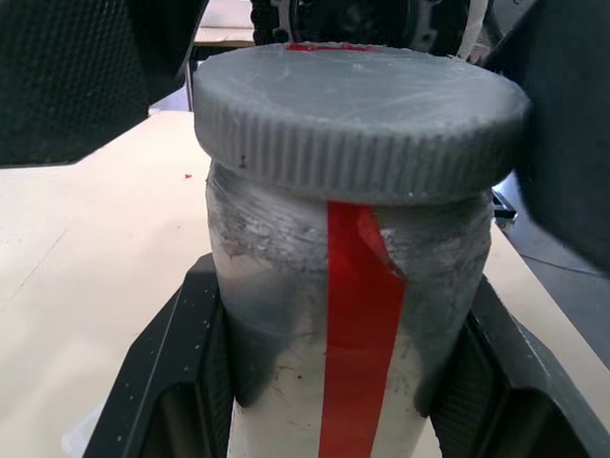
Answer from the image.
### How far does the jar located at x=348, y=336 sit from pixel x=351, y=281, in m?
0.009 m

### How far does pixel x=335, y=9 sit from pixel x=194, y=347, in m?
0.089 m

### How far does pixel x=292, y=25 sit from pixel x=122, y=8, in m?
0.054 m

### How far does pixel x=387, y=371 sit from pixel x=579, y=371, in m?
0.258 m

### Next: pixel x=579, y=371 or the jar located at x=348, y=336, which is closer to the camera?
The jar located at x=348, y=336

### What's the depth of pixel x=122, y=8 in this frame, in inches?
2.6 in

